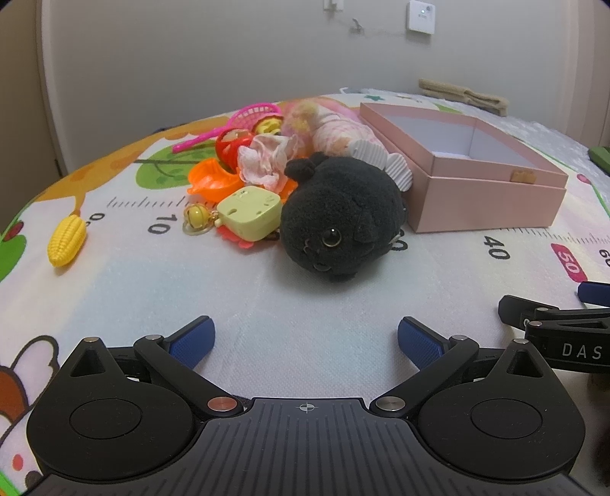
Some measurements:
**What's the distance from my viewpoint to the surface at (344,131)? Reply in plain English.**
It's about 20.2 cm away.

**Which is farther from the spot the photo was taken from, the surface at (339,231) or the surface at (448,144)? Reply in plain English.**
The surface at (448,144) is further.

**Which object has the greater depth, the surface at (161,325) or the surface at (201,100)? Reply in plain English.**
I think the surface at (201,100).

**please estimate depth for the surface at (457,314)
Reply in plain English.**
Around 15.8 cm.

